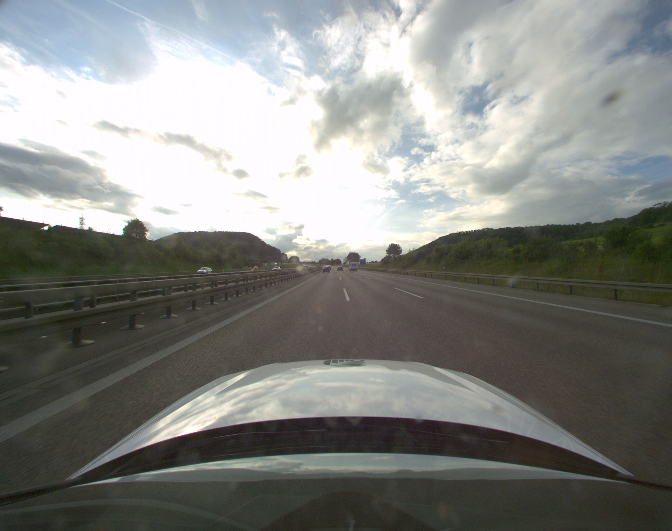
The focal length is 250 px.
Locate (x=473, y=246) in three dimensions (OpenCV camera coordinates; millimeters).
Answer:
(17723, -2342, 33698)

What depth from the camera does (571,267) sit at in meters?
17.7

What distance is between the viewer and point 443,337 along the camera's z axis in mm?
5135

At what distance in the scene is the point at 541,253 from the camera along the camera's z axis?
22.0 meters

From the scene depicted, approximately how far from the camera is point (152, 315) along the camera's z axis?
760cm

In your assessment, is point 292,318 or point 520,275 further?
point 520,275

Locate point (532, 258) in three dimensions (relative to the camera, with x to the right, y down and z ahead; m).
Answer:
(17.73, -0.53, 23.23)

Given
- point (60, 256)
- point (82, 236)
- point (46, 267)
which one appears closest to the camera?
point (46, 267)

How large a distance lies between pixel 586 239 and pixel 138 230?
2503 inches

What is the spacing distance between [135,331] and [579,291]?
17796 mm

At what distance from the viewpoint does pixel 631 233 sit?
16.8m

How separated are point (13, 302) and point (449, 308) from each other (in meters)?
9.98

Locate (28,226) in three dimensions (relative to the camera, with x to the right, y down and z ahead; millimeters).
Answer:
(-42640, -5083, 34305)

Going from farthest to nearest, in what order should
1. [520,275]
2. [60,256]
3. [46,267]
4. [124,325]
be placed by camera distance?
[60,256]
[46,267]
[520,275]
[124,325]

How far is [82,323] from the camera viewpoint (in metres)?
4.68

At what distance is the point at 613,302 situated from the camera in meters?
9.29

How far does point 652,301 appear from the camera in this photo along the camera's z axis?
9133 millimetres

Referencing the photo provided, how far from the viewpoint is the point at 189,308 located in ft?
28.9

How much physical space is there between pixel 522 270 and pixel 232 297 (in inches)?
913

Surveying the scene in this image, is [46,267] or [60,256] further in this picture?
[60,256]

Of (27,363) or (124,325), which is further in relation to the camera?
(124,325)

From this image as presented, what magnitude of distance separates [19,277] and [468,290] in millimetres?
39365

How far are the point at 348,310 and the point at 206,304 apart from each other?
573cm
